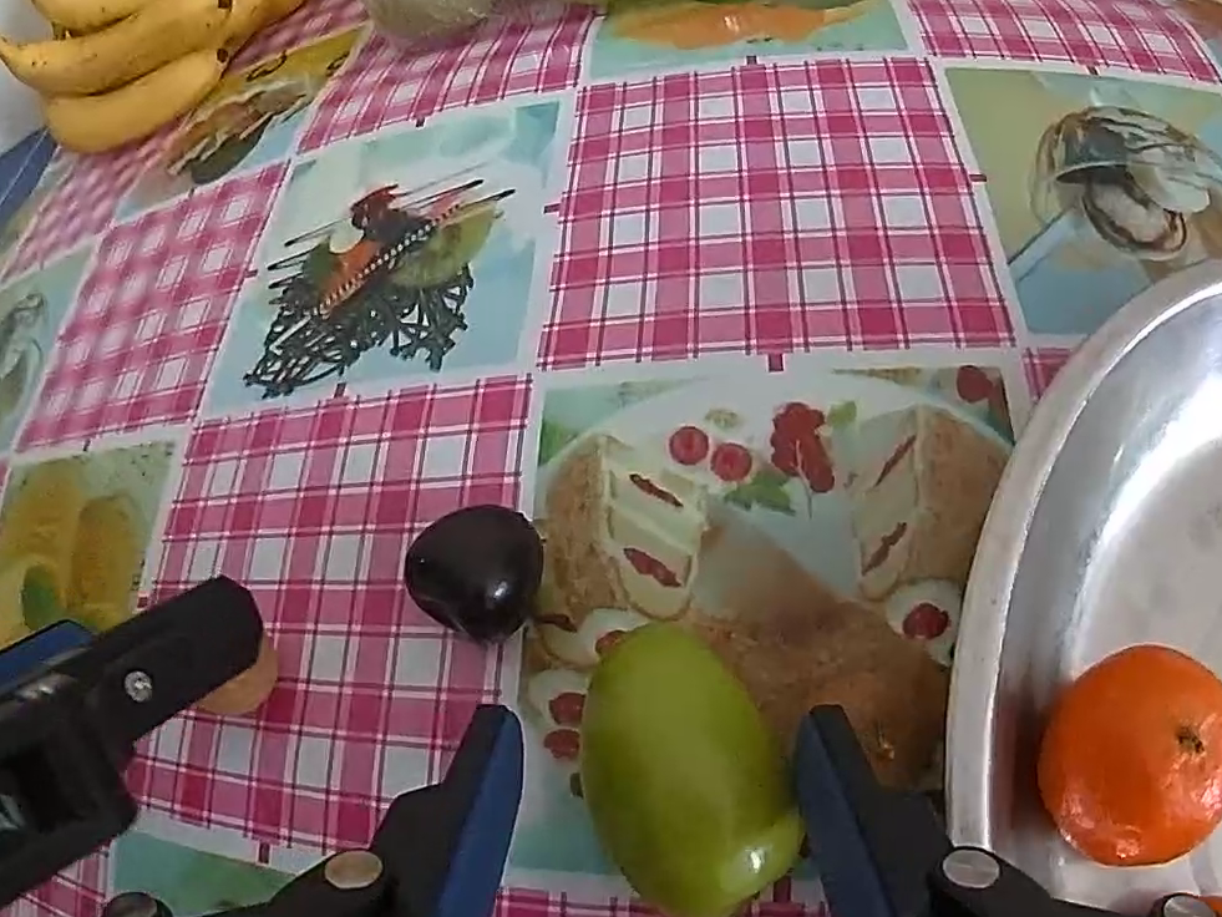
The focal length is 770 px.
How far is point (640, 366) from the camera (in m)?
0.19
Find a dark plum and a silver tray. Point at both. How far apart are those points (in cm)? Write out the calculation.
Dark plum: at (478, 574), depth ≈ 15.3 cm
Silver tray: at (1055, 472), depth ≈ 12.7 cm
Difference in the image plane ≈ 11.1 cm
Depth difference = 15.3 - 12.7 = 2.6 cm
Straight-line distance = √(difference in the image plane² + depth difference²) = √(11.1² + 2.6²) = 11.4 cm
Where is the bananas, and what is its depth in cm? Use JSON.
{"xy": [146, 11], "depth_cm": 27.3}
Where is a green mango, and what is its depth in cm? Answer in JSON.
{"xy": [688, 778], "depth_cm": 11.8}
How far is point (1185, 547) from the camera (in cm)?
14.3
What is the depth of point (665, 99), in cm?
22.9
